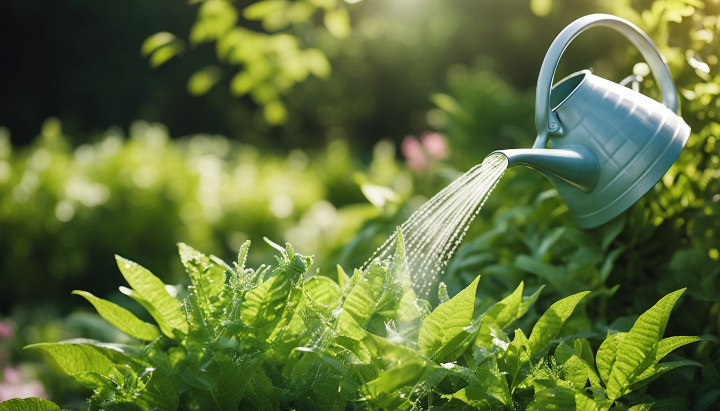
- how wide would u say the watering can handle is
No need to be exact.
- 0.2 m.
- Any idea how far the green leaf at (640, 344) is from the watering can handle at (561, 44)? No need to be exact.
- 0.4 m.
